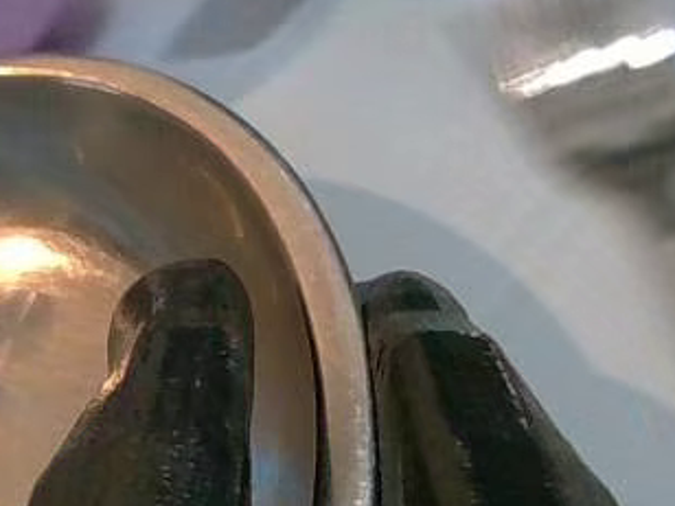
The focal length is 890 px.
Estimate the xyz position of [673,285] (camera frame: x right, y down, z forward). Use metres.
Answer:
(0.041, 0.004, 0.117)

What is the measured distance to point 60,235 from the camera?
156 millimetres

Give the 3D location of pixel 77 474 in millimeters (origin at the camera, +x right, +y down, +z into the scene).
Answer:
(-19, 16, 64)

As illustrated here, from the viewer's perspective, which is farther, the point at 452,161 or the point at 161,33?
the point at 161,33

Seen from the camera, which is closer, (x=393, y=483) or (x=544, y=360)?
(x=393, y=483)

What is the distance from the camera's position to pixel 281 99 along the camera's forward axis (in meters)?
0.166

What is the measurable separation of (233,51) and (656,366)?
113 millimetres

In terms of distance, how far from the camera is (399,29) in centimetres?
17.3

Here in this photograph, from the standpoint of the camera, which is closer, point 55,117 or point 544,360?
point 544,360

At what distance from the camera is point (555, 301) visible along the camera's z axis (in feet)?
0.391

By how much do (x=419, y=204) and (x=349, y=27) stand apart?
0.056 m

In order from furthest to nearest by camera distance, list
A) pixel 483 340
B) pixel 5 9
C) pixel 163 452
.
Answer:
pixel 5 9
pixel 483 340
pixel 163 452

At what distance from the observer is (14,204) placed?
0.514 feet

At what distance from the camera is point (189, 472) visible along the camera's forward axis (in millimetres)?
64

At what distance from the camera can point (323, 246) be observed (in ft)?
0.324

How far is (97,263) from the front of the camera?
0.497 feet

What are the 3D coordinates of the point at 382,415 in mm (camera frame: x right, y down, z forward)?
(4, 14, 78)

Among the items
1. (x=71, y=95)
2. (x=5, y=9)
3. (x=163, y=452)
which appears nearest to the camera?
(x=163, y=452)

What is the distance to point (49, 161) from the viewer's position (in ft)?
0.485

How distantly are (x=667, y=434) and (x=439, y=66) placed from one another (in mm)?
81

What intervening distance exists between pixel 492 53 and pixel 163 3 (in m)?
0.097

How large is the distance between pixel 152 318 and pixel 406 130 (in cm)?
7.9
